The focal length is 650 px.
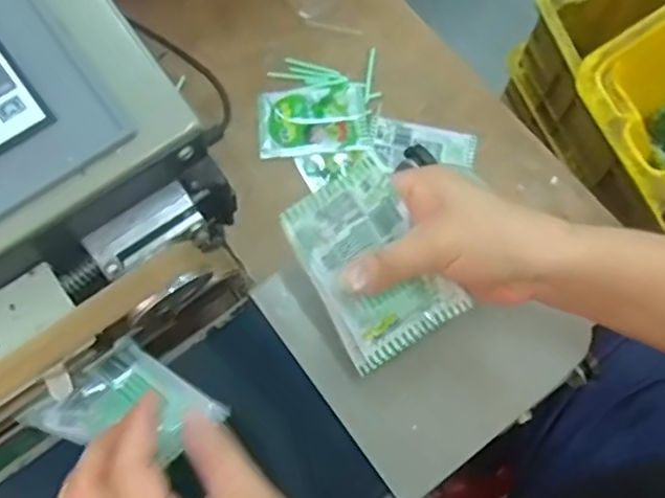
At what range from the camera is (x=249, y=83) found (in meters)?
0.624

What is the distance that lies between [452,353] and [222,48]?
1.281 ft

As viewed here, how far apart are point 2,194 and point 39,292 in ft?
0.163

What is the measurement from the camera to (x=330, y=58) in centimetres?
64.1

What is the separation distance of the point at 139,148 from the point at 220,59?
370 mm

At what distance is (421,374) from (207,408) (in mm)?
130

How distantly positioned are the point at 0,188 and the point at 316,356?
0.628ft

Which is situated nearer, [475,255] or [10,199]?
[10,199]

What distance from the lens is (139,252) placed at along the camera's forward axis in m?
0.315

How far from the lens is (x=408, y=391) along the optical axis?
0.386 m

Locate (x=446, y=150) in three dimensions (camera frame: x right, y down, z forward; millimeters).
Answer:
(105, -91, 603)

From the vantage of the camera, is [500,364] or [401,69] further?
[401,69]

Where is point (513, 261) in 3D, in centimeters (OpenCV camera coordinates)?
(8.9, 0.6, 32.2)

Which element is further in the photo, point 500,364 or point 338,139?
point 338,139

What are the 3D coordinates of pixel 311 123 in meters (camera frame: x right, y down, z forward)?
(-0.019, -0.116, 0.604)

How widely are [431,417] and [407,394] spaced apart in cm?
2.0

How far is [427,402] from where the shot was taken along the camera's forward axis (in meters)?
0.389

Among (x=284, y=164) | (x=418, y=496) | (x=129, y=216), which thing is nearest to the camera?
(x=129, y=216)

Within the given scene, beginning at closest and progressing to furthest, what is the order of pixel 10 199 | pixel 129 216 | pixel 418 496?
1. pixel 10 199
2. pixel 129 216
3. pixel 418 496

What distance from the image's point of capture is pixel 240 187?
586 mm

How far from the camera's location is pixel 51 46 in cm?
28.7

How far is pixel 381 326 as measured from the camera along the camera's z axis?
36.0 cm

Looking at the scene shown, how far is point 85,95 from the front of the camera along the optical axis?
0.285 metres
